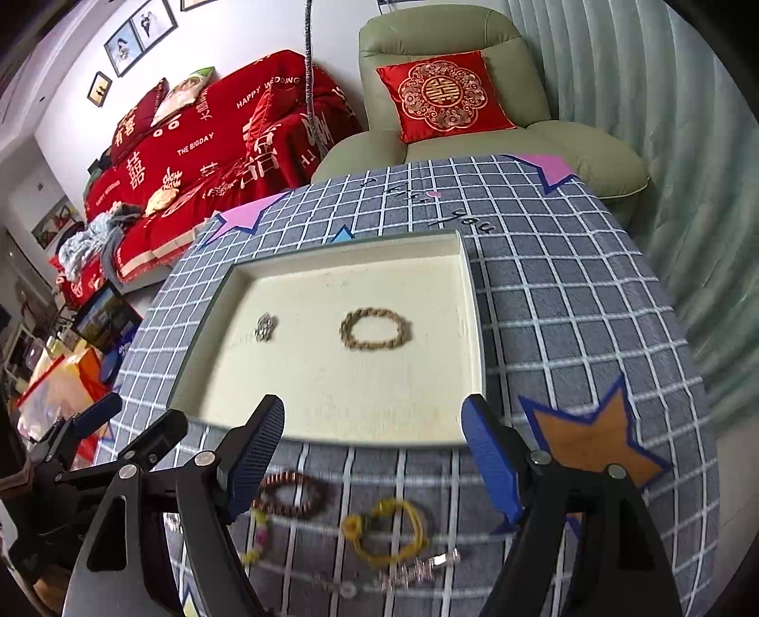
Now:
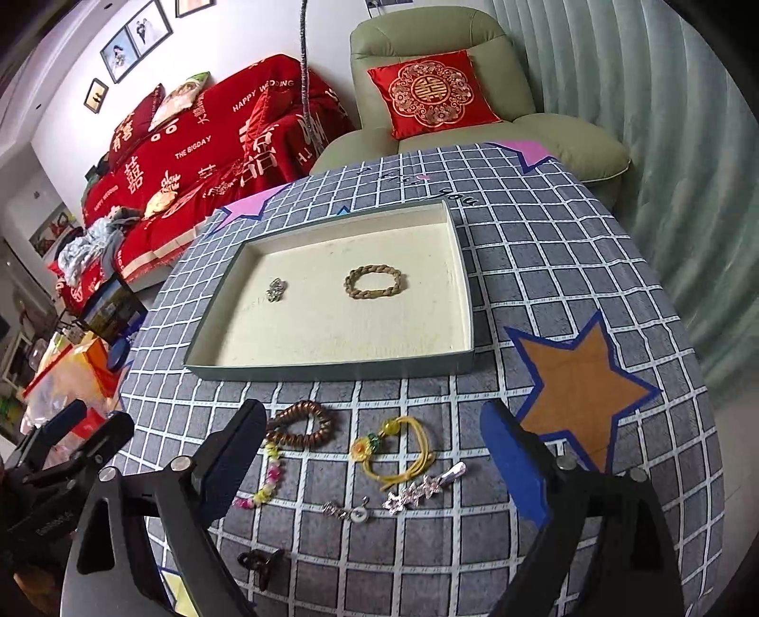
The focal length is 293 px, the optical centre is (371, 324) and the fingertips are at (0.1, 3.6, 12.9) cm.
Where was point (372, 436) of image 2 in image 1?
[364, 515]
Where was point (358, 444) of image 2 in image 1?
[349, 521]
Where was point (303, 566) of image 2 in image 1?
out of view
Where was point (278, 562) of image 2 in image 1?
out of view
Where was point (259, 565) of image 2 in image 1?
out of view
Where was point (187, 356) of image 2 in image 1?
[173, 390]
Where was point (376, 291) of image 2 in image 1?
[376, 342]
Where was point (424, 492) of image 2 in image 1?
[415, 577]
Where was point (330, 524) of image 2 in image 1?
[319, 597]
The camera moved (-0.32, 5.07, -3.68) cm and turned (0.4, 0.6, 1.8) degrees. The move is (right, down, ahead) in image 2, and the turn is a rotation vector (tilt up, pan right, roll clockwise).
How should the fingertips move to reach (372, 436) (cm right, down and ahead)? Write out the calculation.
Match in image 1: (364, 515)
Lens distortion: too large to triangulate
Estimated depth ≈ 20.6 cm
Right of the camera ≈ 0.1 cm
Down from the camera ≈ 8.3 cm
Offset = (right, down, depth) - fingertips = (0.1, 8.3, 20.6) - (0.1, 3.6, 12.9) = (0.0, 4.7, 7.7) cm
Would closing now pinch that exact spot? no
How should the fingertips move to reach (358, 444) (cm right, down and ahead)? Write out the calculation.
Match in image 1: (349, 521)
Lens distortion: too large to triangulate
Estimated depth ≈ 20.4 cm
Right of the camera ≈ -0.9 cm
Down from the camera ≈ 8.9 cm
Offset = (right, down, depth) - fingertips = (-0.9, 8.9, 20.4) - (0.1, 3.6, 12.9) = (-1.0, 5.3, 7.5) cm
Would closing now pinch that exact spot? no
